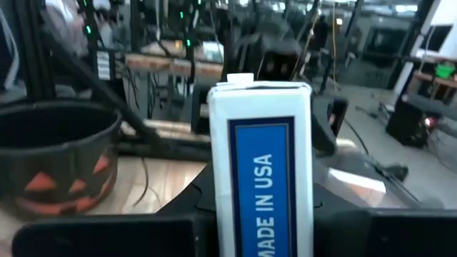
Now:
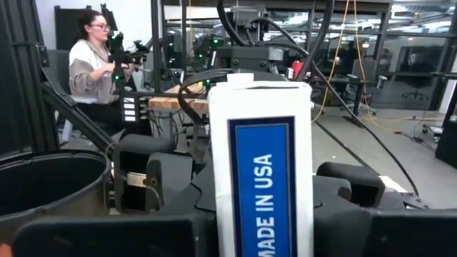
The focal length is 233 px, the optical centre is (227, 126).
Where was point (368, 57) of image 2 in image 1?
[340, 34]
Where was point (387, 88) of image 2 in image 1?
[354, 66]
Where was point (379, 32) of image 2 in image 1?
[354, 9]
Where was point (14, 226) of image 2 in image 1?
[50, 157]
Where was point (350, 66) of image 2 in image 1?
[324, 41]
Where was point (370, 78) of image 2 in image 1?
[340, 55]
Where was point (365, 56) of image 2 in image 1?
[338, 33]
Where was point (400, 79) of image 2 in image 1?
[366, 58]
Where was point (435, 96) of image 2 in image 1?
[393, 76]
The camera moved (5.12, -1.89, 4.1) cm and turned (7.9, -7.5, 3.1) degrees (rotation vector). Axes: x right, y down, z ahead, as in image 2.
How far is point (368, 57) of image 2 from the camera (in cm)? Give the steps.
Same point in image 1: (340, 34)
Lens distortion: small
With the camera's turn undone = (340, 34) rotated by (-7.9, 7.5, -3.1) degrees = (369, 57)
Disparity in x = 369 - 368 = 1 px, too small to triangulate
Estimated depth ≈ 386.2 cm
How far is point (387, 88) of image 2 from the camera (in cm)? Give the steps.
Same point in image 1: (354, 66)
Lens distortion: small
With the camera's turn undone = (354, 66) rotated by (-7.9, 7.5, -3.1) degrees = (389, 88)
Disparity in x = 389 - 387 = 2 px, too small to triangulate
Estimated depth ≈ 415.0 cm
